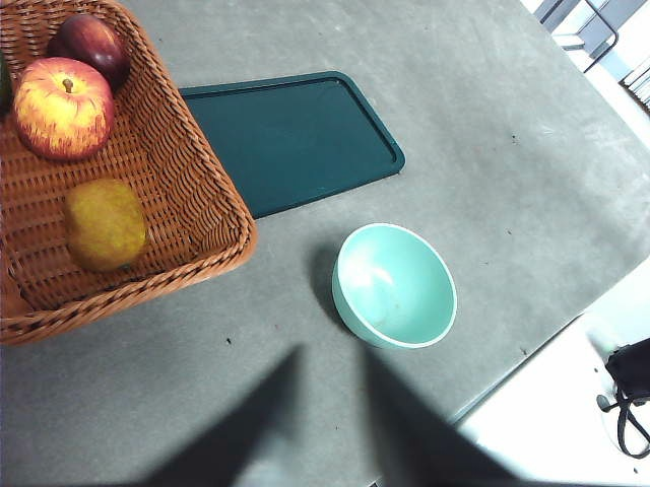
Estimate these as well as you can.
- tool tip to the red-and-yellow apple seen at column 63, row 107, distance please
(Unit: millimetres)
= 315
- tool tip to the plate seen at column 289, row 136, distance please
(Unit: millimetres)
= 424
- tool tip to the dark plum seen at column 91, row 45, distance please
(Unit: millimetres)
= 375
- tool tip to the empty mint-green bowl seen at column 395, row 286, distance please
(Unit: millimetres)
= 350
- tool tip to the yellowish fruit seen at column 104, row 223, distance please
(Unit: millimetres)
= 261
